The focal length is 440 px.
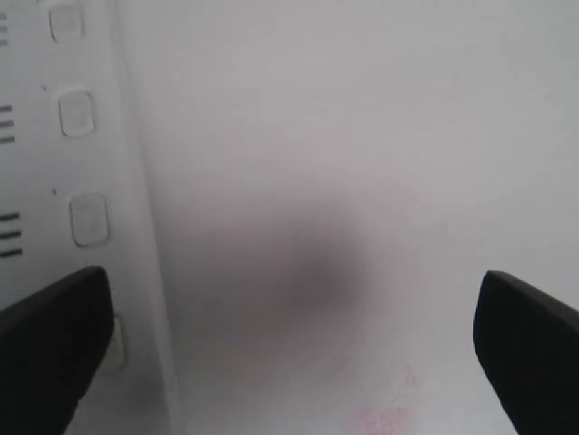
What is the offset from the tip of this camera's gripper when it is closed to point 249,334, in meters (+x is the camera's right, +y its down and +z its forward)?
(-0.017, 0.018, 0.050)

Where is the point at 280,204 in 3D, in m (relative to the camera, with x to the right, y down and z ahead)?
(-0.003, 0.002, 0.187)

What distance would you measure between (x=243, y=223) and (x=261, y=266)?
0.063ft

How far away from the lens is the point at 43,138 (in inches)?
6.30

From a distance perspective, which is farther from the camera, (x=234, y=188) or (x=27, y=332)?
(x=234, y=188)

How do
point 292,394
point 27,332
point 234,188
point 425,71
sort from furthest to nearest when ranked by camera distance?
point 425,71 > point 234,188 > point 292,394 > point 27,332

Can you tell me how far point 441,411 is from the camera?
168 mm

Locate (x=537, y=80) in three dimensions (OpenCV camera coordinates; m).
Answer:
(0.118, -0.056, 0.214)

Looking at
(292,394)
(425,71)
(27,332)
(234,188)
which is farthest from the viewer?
(425,71)

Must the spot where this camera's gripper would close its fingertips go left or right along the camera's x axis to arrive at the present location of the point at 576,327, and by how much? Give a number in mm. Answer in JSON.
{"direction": "right", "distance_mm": 54}

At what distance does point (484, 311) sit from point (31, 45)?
17.9 centimetres

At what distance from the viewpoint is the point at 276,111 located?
19.9 centimetres

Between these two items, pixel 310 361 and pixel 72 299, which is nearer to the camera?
pixel 72 299

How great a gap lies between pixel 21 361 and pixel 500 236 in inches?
6.91

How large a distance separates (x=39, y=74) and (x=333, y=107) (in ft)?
0.387

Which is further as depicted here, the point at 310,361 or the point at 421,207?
the point at 421,207

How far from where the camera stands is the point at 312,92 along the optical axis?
20.3 cm

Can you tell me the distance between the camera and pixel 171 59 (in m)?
0.202

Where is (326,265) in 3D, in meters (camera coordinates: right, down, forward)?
(0.015, 0.027, 0.181)

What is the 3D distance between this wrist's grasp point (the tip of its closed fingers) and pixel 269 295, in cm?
5.6

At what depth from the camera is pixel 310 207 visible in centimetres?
18.7

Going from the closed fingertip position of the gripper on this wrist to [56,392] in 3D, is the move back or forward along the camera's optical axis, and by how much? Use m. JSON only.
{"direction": "back", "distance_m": 0.024}

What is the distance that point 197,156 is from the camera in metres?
0.190

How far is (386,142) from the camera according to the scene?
19.9 centimetres

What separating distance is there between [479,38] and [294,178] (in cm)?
11.7

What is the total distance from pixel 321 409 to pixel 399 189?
93 mm

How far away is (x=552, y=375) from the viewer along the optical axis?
90mm
